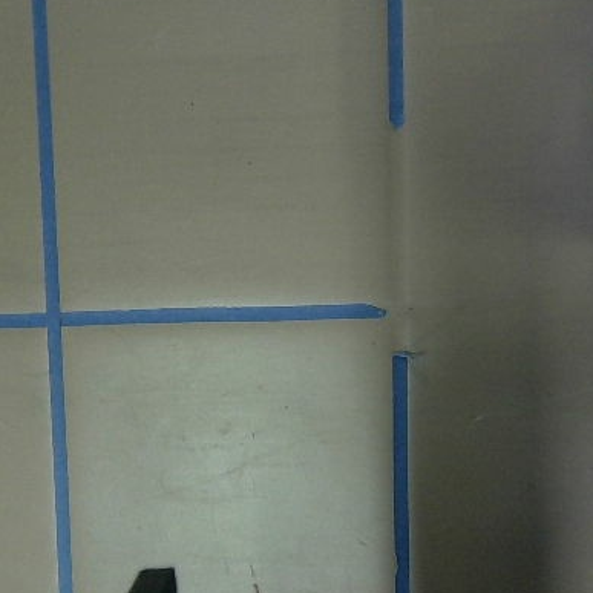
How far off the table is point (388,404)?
0 mm
